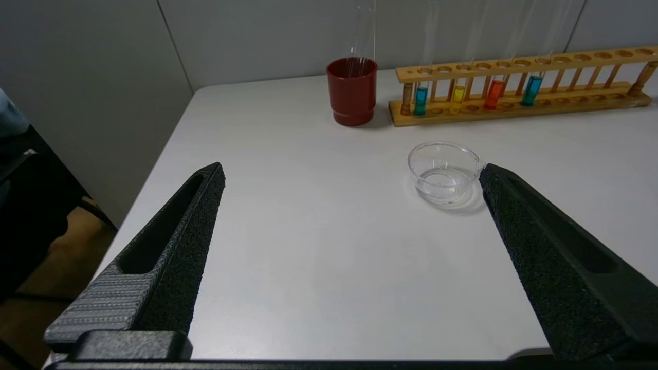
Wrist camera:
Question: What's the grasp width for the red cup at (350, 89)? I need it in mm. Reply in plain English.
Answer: roughly 72 millimetres

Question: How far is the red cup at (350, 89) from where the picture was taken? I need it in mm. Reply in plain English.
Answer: Estimated at 505 millimetres.

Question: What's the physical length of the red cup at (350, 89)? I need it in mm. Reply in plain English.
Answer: Looks like 113 millimetres.

